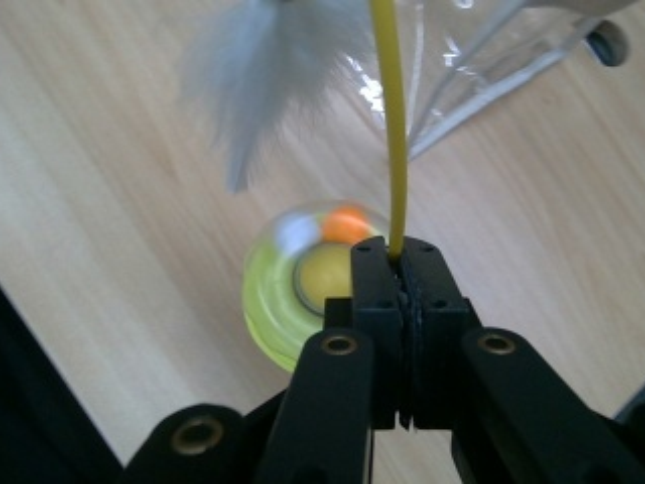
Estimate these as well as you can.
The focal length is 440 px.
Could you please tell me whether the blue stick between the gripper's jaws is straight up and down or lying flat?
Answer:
The stick is yellow, not blue.
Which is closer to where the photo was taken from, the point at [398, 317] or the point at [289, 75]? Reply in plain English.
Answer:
Measured from the camera, the closer of the point at [398, 317] and the point at [289, 75] is the point at [398, 317].
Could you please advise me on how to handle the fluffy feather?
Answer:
Hold it gently by its base so the soft strands aren't crushed.
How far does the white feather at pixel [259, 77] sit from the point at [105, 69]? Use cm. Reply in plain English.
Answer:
From the point at [105, 69] to the white feather at pixel [259, 77] it is 10.3 cm.
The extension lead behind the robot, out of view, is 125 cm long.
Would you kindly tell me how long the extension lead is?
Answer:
The extension lead is 125 cm long.
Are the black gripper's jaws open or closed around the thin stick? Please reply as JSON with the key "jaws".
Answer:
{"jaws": "closed"}
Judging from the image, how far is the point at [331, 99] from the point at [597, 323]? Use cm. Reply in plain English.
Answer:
A straight line from the point at [331, 99] to the point at [597, 323] would be 27.8 cm long.
